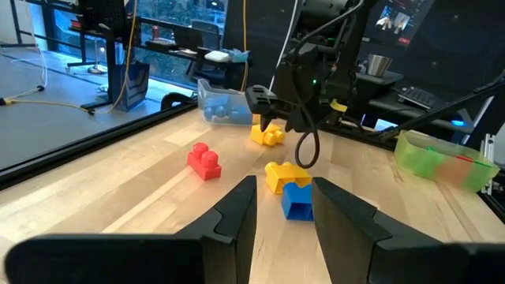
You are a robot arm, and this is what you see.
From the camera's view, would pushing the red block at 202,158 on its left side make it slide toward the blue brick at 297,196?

yes

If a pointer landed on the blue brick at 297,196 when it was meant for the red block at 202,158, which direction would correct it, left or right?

left

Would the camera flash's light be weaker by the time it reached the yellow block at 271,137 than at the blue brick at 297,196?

yes

